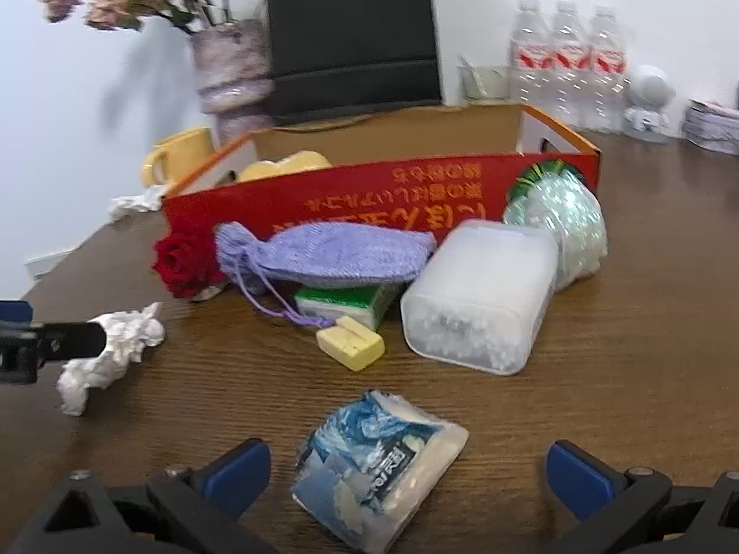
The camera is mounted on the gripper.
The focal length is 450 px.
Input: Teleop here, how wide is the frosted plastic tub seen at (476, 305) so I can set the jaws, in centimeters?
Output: 6
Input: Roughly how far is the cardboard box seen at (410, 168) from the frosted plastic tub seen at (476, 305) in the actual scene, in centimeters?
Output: 13
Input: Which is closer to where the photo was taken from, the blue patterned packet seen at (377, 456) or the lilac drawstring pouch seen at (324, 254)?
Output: blue patterned packet
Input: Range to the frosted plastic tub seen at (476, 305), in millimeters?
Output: 200
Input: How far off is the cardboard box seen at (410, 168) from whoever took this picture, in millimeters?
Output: 284
